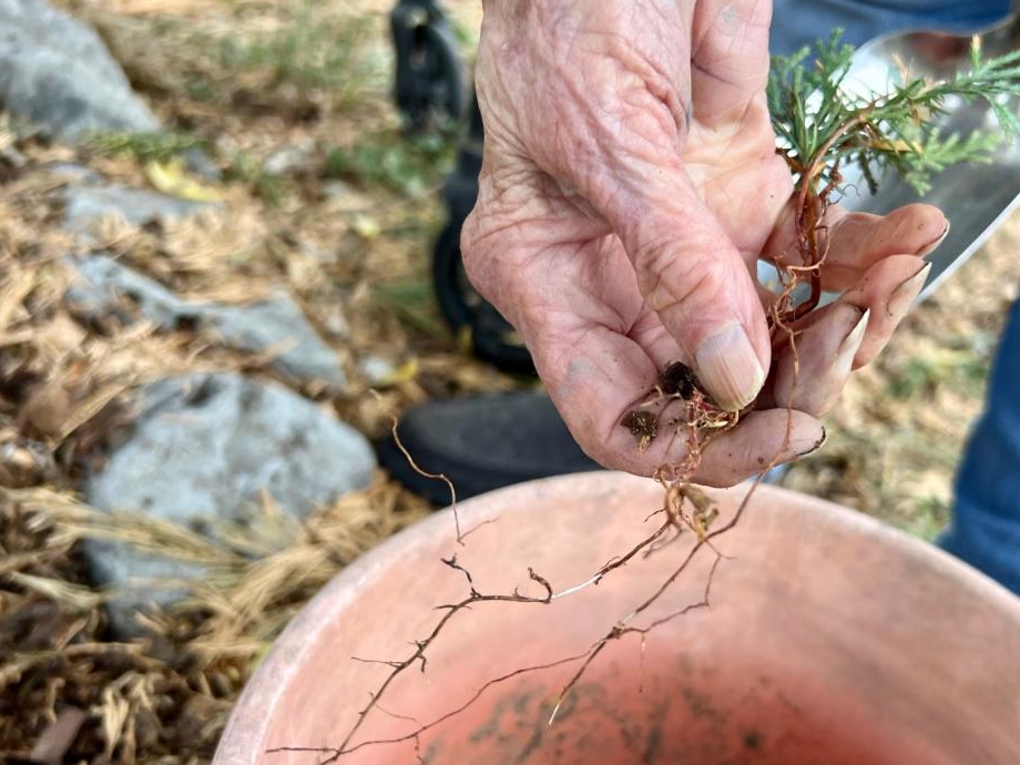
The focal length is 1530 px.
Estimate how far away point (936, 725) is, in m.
0.892
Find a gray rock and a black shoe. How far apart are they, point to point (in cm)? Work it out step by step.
Gray rock: at (216, 476), depth: about 119.6 cm
Black shoe: at (480, 445), depth: about 132.8 cm
Offset across the image: about 19.3 cm
Depth offset = 132.8 - 119.6 = 13.2 cm
Straight-line distance = sqrt(offset across the image^2 + depth offset^2) = sqrt(19.3^2 + 13.2^2) = 23.4 cm
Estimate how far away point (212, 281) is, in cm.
138.8
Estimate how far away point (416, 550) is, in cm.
83.1
